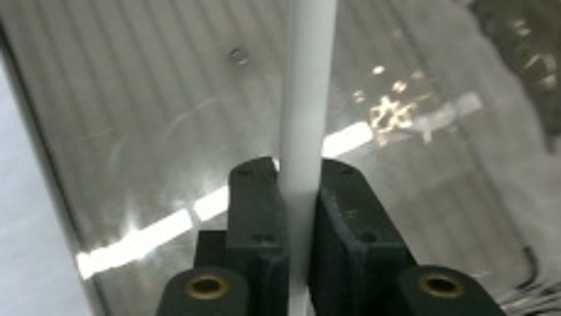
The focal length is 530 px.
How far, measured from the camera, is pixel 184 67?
211mm

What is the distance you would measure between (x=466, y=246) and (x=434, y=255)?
0.046 ft

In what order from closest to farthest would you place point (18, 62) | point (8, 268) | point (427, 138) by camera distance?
1. point (8, 268)
2. point (18, 62)
3. point (427, 138)

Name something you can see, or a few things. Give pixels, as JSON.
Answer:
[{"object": "chopstick", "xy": [309, 55]}]

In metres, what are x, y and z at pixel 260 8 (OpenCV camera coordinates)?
(-0.009, -0.063, 0.225)

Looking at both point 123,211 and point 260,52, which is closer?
point 123,211

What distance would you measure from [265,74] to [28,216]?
10.5cm

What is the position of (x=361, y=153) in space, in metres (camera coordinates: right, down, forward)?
(0.032, -0.002, 0.212)

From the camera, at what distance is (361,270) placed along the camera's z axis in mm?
74

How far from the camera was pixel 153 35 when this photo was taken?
213mm

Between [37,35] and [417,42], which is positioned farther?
[417,42]

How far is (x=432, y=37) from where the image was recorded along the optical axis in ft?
0.719

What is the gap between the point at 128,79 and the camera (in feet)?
0.672

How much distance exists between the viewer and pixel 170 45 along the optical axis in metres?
0.213

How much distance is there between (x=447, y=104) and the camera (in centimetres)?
22.4

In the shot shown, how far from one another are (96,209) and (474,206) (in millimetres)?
144

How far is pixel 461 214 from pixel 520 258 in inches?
1.09

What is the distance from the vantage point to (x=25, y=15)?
206 mm
